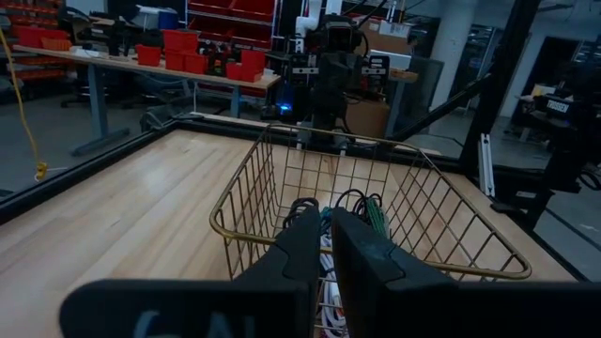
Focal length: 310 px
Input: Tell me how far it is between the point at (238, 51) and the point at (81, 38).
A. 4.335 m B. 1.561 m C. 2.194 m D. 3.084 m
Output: B.
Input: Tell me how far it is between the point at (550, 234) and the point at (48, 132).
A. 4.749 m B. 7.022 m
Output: A.
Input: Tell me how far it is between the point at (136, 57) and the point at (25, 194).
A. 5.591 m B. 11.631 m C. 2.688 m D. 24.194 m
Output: C.
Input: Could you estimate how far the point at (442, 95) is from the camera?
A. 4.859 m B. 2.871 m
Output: A.
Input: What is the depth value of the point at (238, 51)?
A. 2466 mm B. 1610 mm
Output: A.
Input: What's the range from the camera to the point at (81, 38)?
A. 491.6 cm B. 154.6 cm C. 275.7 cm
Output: C.
